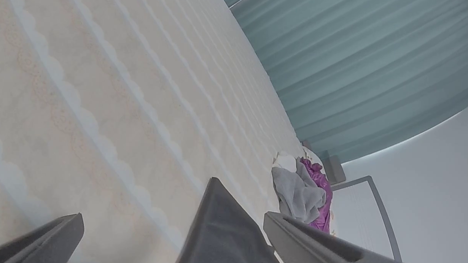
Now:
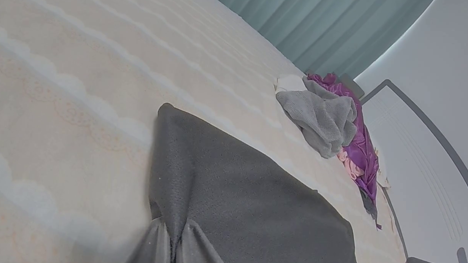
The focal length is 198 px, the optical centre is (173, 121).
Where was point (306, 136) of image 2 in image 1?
[281, 206]
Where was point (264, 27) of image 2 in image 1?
[283, 90]
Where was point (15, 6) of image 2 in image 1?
[143, 62]
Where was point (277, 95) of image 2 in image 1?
[273, 169]
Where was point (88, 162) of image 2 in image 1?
[181, 201]
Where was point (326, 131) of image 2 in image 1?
[296, 208]
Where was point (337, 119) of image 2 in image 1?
[307, 203]
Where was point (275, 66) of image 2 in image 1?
[280, 137]
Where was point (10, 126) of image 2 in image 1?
[152, 173]
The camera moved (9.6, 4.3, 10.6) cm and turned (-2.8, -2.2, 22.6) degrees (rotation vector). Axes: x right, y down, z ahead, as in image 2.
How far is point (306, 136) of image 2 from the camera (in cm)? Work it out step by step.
In image 1: (281, 206)
Lens distortion: too large to triangulate
Depth ≈ 34.4 cm
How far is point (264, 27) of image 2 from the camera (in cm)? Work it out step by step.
In image 1: (283, 90)
Lens distortion: too large to triangulate
Depth ≈ 132.3 cm
